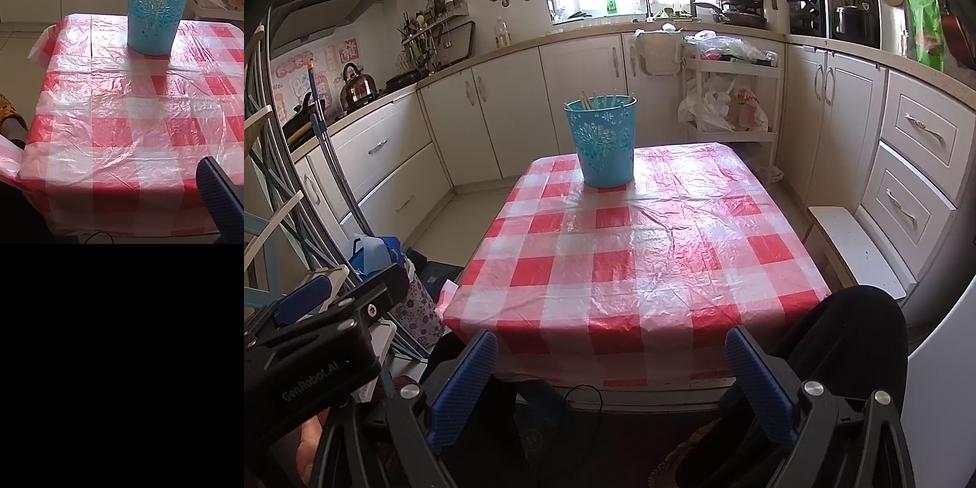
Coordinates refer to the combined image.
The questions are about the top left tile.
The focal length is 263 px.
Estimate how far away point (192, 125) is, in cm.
38.0
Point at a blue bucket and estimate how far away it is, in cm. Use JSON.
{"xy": [156, 10], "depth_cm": 47.0}
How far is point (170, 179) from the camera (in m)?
0.301
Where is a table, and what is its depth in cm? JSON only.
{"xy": [134, 141], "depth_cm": 35.3}
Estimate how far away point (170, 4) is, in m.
0.457
